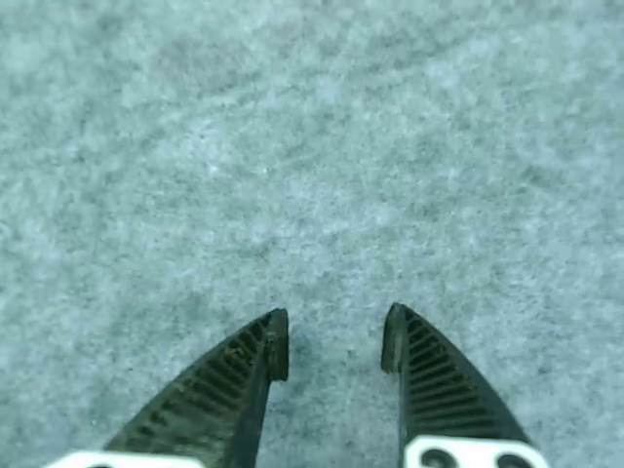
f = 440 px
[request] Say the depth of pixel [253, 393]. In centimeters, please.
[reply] 9.0
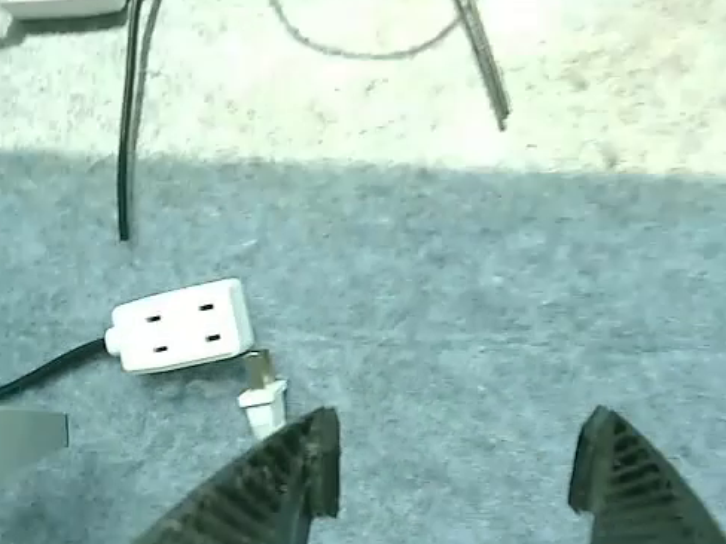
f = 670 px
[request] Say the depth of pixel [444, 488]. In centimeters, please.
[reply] 27.5
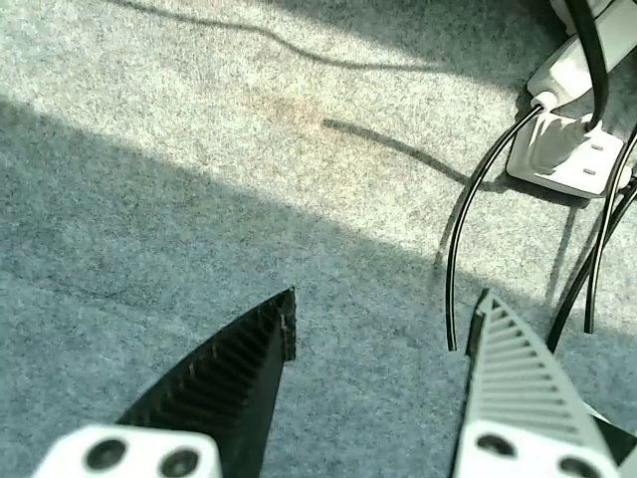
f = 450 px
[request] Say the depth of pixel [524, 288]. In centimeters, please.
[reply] 23.7
